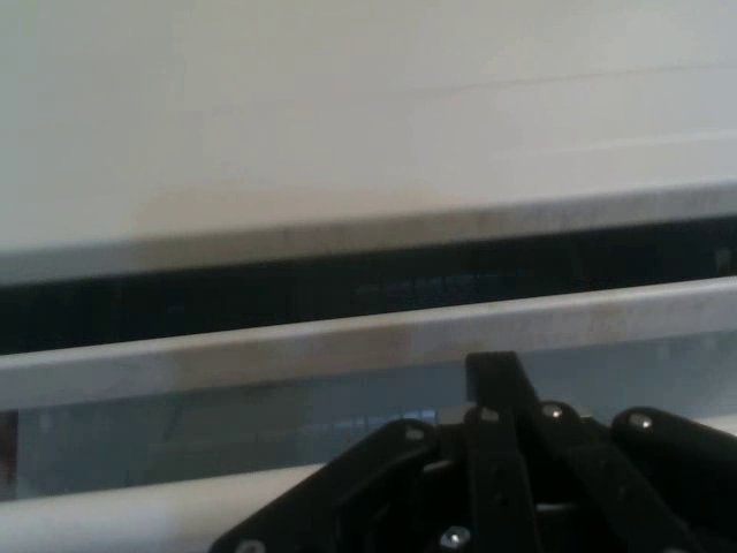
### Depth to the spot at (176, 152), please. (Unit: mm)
I'd estimate 208 millimetres.

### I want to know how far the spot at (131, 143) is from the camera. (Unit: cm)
Close to 21.0 centimetres.

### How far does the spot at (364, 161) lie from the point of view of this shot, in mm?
205 millimetres, roughly.

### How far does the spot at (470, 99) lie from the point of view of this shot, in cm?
Somewhere near 21.9 centimetres.

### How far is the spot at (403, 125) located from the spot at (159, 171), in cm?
I'd say 7.4 centimetres.

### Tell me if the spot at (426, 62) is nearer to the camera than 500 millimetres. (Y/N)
Y

